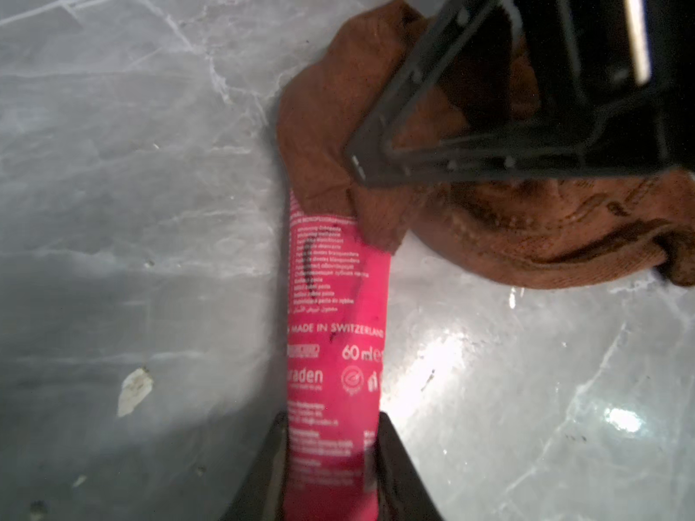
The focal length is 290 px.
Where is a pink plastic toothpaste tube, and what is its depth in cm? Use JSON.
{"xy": [335, 343], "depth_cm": 8.9}
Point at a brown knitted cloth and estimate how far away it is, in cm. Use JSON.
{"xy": [542, 235], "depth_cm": 11.7}
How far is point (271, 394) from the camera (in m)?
0.099
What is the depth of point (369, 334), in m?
0.092
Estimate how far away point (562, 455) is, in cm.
11.6
